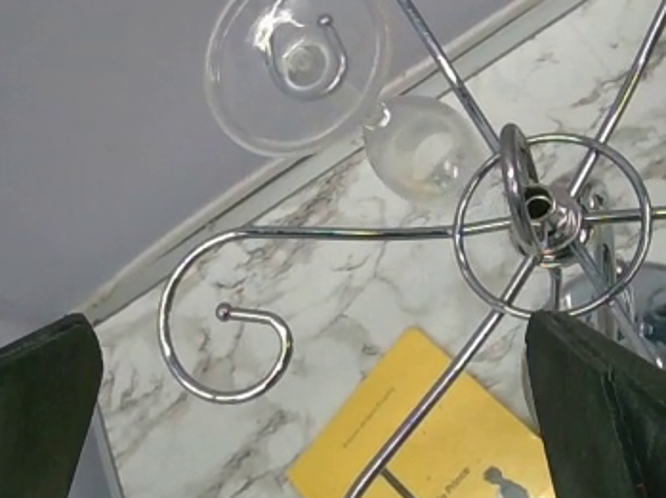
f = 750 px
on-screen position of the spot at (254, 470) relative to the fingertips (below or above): Below
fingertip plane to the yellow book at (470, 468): 12.1cm
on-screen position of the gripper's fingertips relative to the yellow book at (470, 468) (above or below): Above
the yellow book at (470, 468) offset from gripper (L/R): Right by 9.1cm
